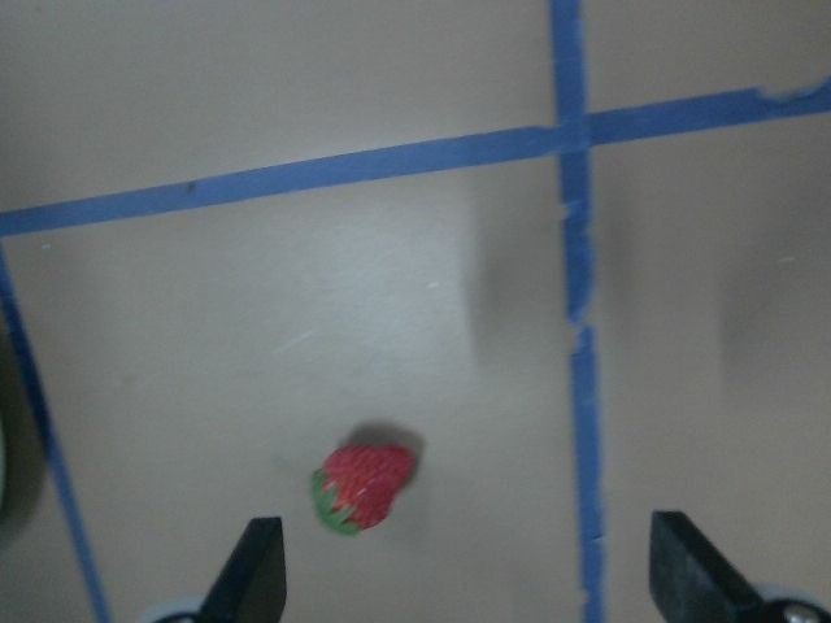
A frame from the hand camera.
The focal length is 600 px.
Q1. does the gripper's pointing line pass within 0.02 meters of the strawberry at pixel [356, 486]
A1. no

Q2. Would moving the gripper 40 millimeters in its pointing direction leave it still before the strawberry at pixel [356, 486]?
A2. yes

